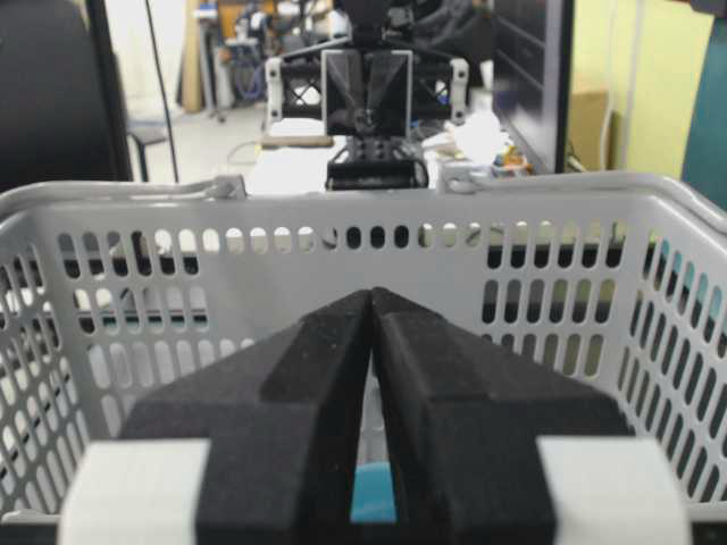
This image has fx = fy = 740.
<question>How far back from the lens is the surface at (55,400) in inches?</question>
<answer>15.4 inches</answer>
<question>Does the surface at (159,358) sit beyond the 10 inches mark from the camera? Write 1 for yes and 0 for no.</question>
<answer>1</answer>
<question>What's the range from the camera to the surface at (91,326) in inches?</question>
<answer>16.4 inches</answer>
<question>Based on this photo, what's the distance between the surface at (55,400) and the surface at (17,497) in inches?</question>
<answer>2.9 inches</answer>
